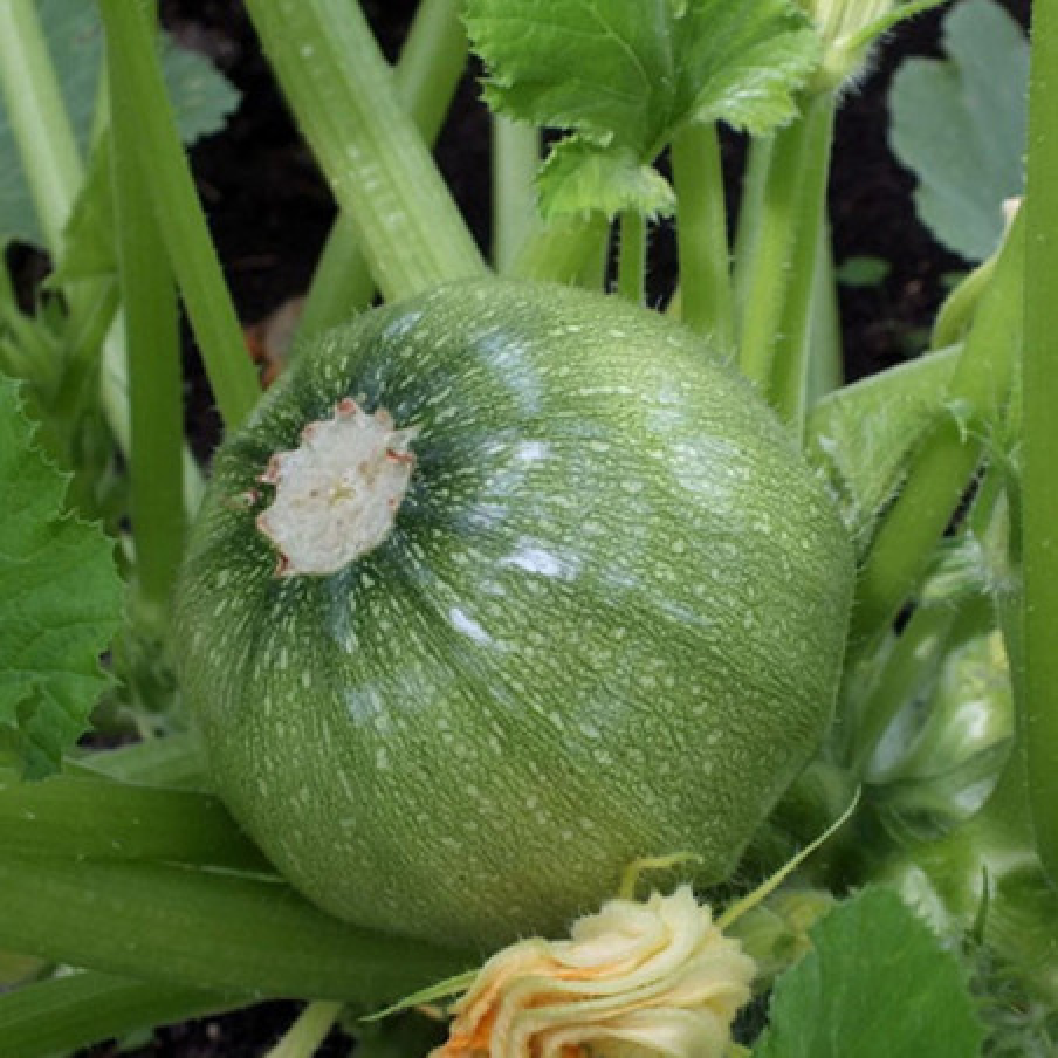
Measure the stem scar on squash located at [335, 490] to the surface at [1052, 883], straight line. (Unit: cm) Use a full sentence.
In the real scene, the stem scar on squash located at [335, 490] and the surface at [1052, 883] are separated by 14.8cm, point to point.

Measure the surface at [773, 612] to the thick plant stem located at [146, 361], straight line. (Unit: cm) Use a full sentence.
In the real scene, the surface at [773, 612] and the thick plant stem located at [146, 361] are separated by 18.2cm, point to point.

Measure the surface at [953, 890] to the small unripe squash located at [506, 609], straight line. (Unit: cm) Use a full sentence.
In the real scene, the surface at [953, 890] and the small unripe squash located at [506, 609] are separated by 11.3cm, point to point.

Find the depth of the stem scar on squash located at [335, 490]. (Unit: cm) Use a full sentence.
The camera sees the stem scar on squash located at [335, 490] at a depth of 52.9cm.

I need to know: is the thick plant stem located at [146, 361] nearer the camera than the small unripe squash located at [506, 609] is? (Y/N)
N.

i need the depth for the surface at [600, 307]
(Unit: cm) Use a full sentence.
Seen from the camera, the surface at [600, 307] lies at a depth of 55.2cm.

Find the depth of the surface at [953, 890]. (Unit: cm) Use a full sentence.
The estimated depth of the surface at [953, 890] from the camera is 57.2cm.

